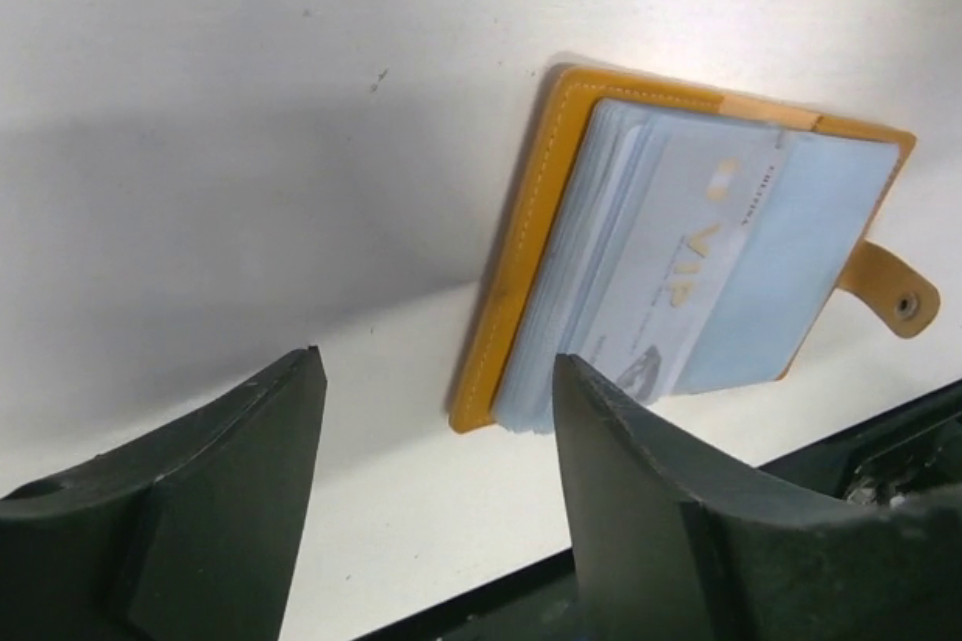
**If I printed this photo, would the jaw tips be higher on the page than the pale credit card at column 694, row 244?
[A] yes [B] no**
[B] no

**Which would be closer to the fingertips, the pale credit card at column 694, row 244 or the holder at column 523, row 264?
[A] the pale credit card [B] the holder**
[B] the holder

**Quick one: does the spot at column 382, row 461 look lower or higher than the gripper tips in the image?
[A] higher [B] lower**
[B] lower

